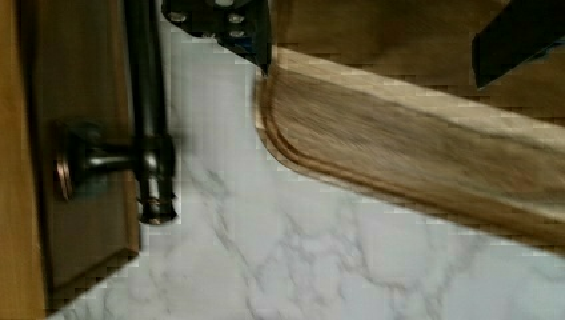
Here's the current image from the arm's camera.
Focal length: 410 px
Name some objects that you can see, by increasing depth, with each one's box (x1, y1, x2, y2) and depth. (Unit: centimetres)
wooden cabinet door: [0, 0, 139, 319]; 25.4 cm
dark metal handle: [57, 0, 176, 224]; 25.4 cm

